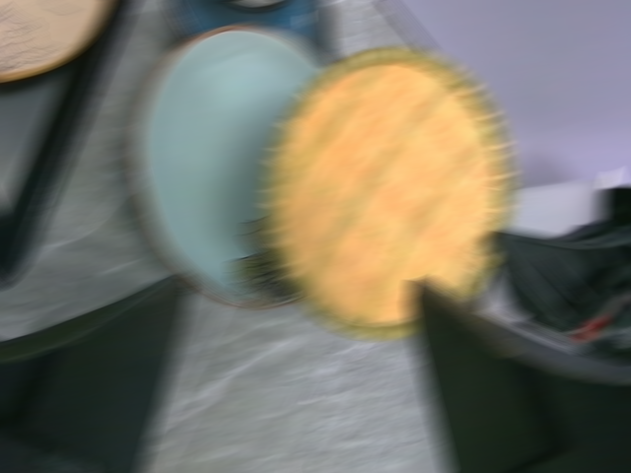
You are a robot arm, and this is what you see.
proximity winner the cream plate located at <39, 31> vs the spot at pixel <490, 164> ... cream plate located at <39, 31>
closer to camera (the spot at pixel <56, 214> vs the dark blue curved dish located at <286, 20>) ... spot at pixel <56, 214>
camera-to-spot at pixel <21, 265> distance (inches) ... 8
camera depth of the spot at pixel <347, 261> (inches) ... 10
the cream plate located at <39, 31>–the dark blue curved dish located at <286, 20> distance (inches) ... 7
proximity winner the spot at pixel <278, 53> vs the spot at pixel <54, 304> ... spot at pixel <54, 304>
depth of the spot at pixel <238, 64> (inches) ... 10
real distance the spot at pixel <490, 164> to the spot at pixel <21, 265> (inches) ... 12
